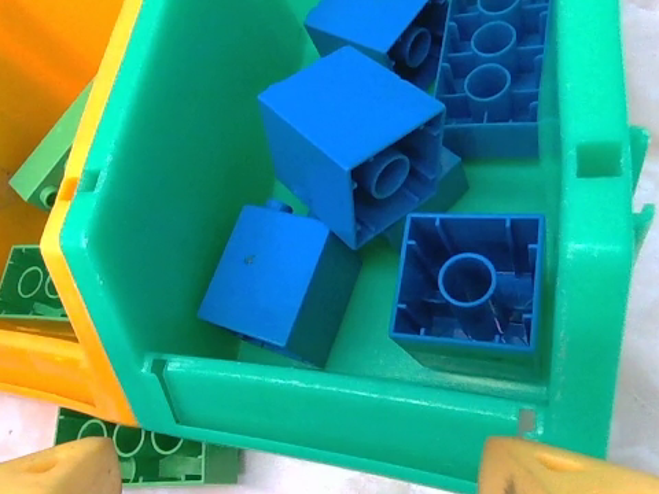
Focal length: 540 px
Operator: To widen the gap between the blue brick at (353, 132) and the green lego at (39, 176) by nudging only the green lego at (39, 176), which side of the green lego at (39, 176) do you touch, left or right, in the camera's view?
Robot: right
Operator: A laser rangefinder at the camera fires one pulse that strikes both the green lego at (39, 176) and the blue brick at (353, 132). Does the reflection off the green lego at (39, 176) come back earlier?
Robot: no
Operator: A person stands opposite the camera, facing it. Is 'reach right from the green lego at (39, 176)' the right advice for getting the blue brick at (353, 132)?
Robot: no
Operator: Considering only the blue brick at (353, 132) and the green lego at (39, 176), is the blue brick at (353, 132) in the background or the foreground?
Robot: the foreground
